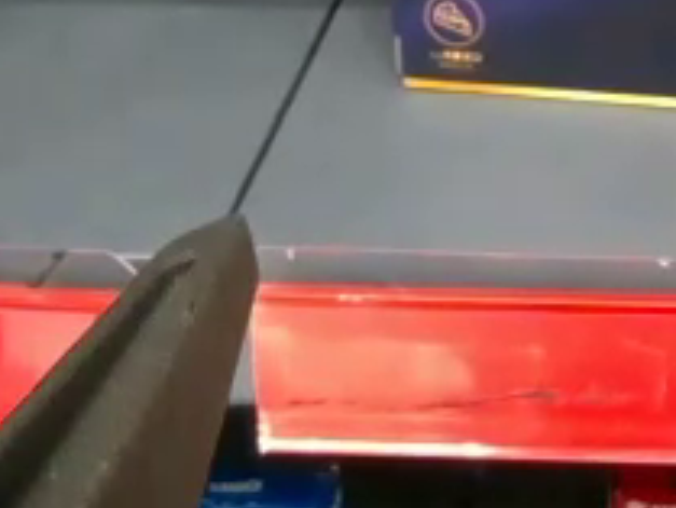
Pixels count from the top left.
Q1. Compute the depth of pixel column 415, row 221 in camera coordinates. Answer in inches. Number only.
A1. 10.7

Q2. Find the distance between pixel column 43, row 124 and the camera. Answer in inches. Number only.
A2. 13.0

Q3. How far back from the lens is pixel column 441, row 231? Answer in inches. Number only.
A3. 10.5

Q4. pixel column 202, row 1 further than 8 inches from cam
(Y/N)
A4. Y

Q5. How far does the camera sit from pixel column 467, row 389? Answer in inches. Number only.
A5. 10.0

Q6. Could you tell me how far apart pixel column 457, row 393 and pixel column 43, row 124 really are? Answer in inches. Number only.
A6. 5.9

